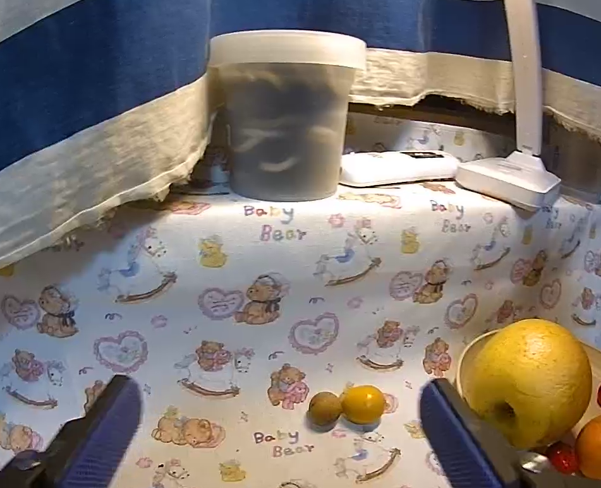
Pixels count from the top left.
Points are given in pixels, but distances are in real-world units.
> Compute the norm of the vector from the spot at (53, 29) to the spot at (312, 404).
Approximately 26.9 cm.
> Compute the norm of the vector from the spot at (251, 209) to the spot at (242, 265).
Approximately 3.4 cm.
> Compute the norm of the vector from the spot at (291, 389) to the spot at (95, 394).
Approximately 14.0 cm.
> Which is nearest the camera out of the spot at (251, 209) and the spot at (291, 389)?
The spot at (251, 209).
